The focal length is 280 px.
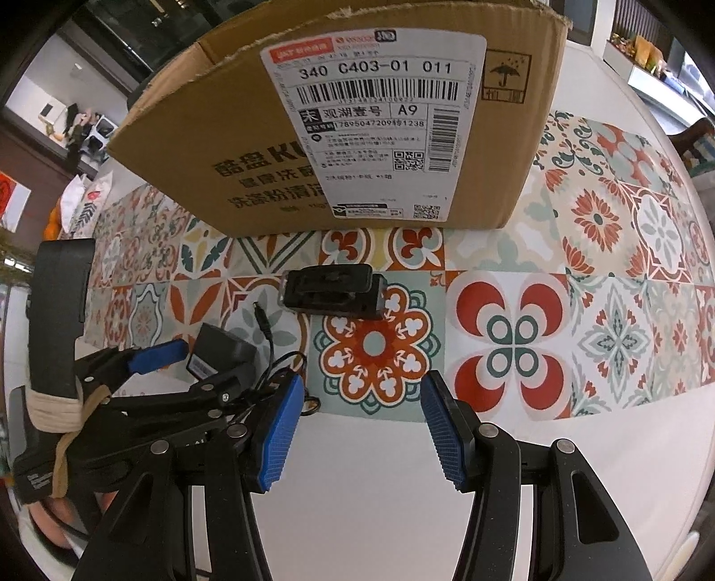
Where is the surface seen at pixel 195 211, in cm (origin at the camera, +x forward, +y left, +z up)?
(17.2, 12.6, 7.3)

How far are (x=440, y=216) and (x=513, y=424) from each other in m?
0.14

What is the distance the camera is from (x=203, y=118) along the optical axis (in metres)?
0.09

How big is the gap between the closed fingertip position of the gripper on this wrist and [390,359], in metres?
0.05

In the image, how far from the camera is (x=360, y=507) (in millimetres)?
156

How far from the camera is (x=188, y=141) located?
0.10m

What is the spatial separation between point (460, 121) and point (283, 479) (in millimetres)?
243

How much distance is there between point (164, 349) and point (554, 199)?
331mm

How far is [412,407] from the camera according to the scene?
16.5 centimetres

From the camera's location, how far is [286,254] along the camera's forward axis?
213 millimetres

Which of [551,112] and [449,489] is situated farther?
[551,112]

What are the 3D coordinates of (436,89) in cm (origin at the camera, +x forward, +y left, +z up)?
(7.3, -2.7, 7.8)

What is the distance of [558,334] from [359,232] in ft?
0.53

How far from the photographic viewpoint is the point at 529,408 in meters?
0.14

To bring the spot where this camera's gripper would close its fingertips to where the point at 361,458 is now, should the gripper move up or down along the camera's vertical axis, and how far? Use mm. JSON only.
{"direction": "down", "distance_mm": 64}

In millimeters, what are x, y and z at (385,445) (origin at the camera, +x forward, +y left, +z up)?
(163, -15, -89)

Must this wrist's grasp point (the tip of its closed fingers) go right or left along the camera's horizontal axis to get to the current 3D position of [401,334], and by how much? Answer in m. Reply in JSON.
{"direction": "right", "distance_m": 0.025}

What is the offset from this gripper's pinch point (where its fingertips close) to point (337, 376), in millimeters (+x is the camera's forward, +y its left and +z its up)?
(52, 18, -9)

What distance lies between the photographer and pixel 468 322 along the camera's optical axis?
6.59 inches

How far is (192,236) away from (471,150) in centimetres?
27.8

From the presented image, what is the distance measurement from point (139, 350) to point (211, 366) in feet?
0.21

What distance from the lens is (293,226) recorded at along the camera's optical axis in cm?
19.7

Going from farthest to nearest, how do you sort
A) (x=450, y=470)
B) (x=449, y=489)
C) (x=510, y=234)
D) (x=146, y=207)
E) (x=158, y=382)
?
(x=146, y=207) > (x=158, y=382) > (x=510, y=234) > (x=449, y=489) > (x=450, y=470)

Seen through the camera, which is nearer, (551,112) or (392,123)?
(392,123)

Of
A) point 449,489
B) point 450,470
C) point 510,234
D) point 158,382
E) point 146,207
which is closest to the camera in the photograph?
point 450,470

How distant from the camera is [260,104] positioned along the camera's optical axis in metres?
0.08
